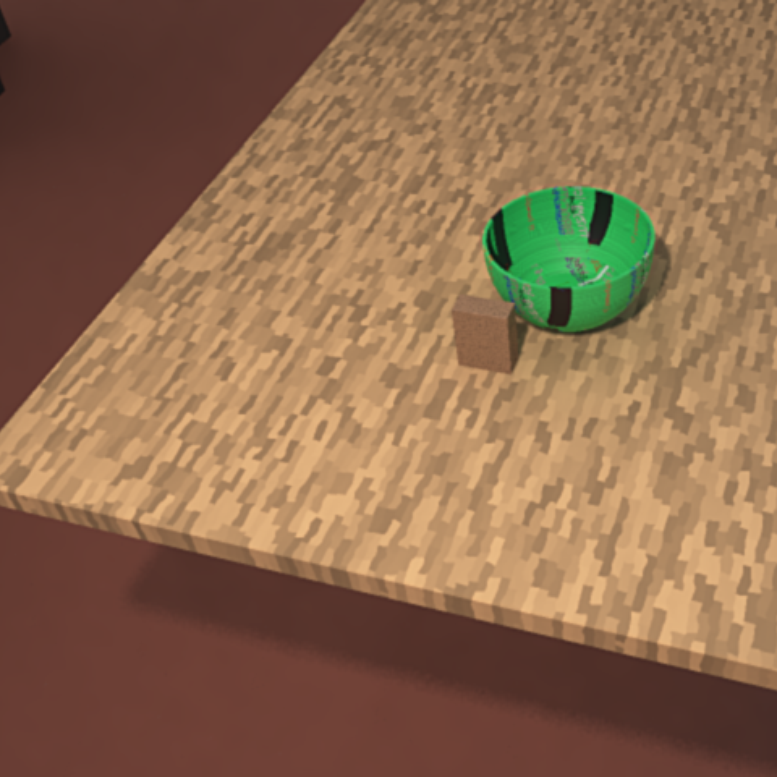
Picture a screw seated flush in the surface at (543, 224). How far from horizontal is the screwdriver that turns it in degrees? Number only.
17
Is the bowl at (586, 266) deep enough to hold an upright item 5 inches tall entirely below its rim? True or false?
false
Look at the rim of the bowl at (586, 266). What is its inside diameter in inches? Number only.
6
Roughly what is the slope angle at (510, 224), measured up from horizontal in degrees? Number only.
83
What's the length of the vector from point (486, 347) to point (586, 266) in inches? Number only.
7
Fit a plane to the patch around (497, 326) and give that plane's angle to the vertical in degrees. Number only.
1
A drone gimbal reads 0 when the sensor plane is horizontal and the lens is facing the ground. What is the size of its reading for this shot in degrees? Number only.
47
